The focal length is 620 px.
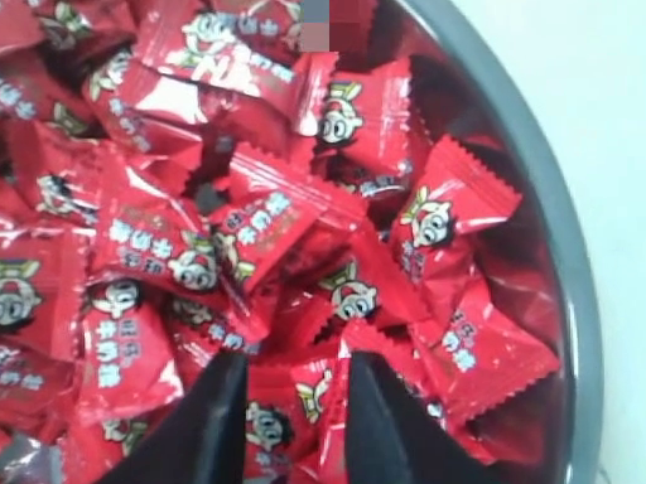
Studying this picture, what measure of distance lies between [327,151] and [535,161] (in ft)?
0.152

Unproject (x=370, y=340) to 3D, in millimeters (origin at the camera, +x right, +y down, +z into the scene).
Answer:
(12, 24, 154)

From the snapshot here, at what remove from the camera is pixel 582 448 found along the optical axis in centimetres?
14.0

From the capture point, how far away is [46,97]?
14.3 centimetres

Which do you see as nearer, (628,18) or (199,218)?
(199,218)

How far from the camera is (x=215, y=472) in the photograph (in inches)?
3.09

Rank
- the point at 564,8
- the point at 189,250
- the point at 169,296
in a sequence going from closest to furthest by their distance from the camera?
the point at 189,250, the point at 169,296, the point at 564,8

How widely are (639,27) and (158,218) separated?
0.148 meters

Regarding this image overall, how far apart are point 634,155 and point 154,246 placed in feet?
0.452

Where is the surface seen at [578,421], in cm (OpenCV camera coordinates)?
(5.6, 3.9, 14.0)

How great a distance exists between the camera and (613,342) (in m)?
0.183

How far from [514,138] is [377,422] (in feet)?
0.254

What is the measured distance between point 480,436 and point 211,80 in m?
0.111

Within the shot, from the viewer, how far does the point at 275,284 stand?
0.459 ft

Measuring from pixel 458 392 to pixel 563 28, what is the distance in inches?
4.22

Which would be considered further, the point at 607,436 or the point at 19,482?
the point at 607,436

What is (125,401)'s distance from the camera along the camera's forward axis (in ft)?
0.436

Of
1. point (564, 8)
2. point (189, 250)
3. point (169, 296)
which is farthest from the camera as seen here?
point (564, 8)

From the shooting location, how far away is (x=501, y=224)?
0.151 m

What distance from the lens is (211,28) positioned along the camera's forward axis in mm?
135

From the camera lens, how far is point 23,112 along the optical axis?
141mm

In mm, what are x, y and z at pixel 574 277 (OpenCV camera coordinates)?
(56, 8, 141)

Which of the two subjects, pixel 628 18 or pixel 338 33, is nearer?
pixel 338 33
